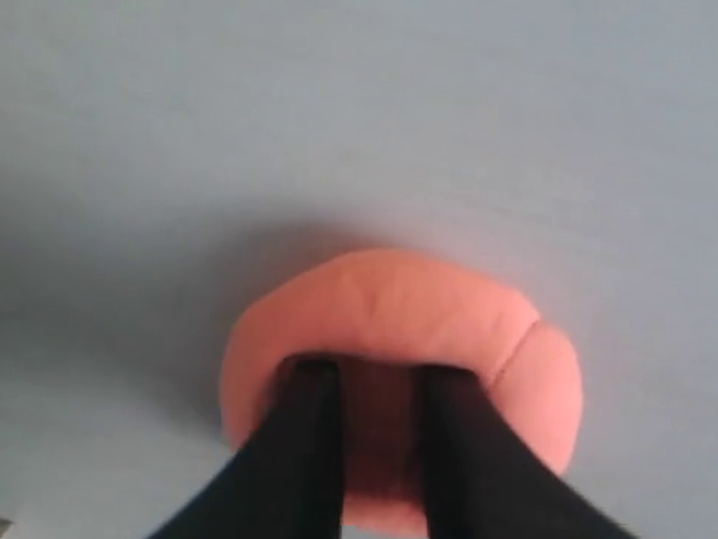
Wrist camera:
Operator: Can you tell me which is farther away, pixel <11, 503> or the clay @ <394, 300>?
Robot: pixel <11, 503>
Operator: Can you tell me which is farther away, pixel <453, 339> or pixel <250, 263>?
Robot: pixel <250, 263>
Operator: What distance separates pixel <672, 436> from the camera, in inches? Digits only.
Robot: 5.4
